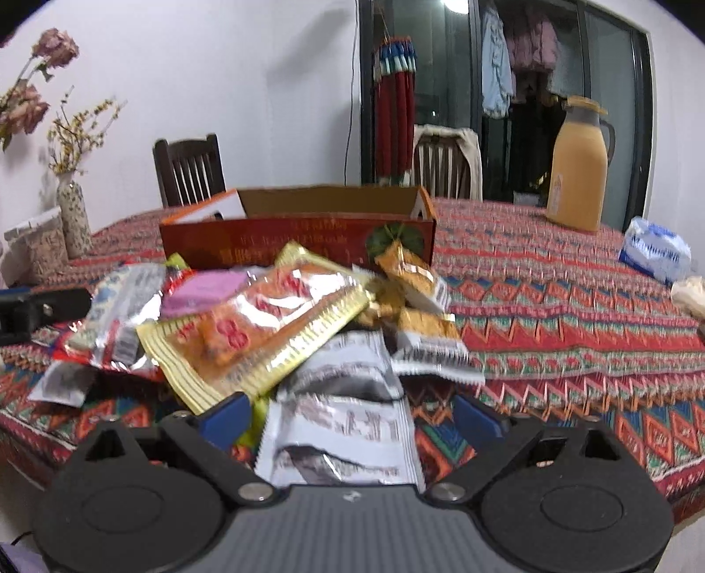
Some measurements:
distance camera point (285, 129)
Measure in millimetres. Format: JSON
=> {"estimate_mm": 1750}
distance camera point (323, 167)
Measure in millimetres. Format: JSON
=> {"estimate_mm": 1891}
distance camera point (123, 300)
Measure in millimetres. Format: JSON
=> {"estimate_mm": 211}
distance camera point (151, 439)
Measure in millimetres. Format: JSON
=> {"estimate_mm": 73}
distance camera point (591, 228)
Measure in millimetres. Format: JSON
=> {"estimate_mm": 564}
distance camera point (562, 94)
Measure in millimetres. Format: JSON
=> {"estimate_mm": 1979}
